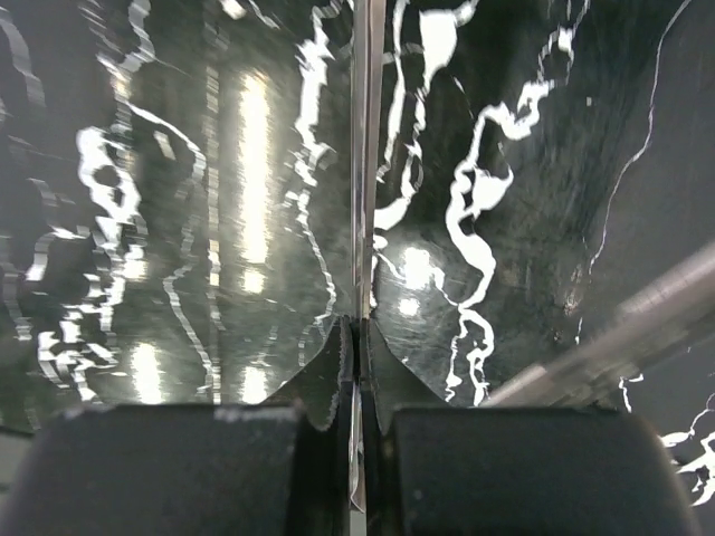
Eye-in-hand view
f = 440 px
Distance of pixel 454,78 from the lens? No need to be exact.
7 inches

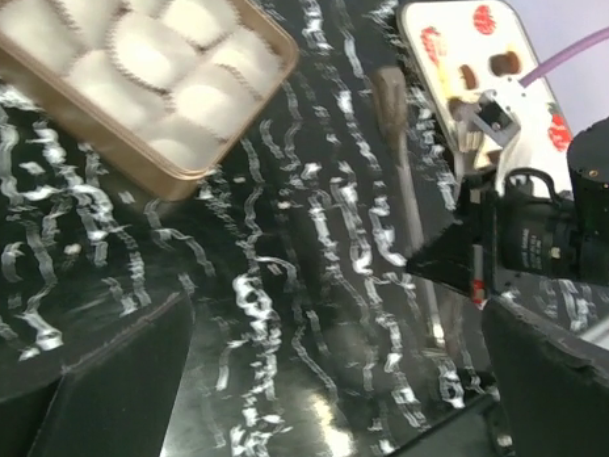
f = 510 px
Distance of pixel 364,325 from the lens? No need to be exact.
20 inches

